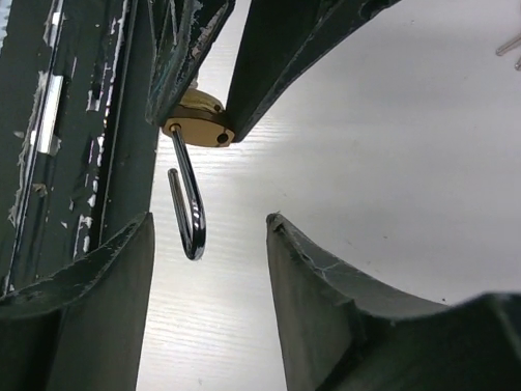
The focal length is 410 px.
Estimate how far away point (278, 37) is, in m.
0.131
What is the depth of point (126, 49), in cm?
34.7
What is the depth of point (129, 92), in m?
0.338
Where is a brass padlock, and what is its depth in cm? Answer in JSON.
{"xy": [200, 116], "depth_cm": 15.3}
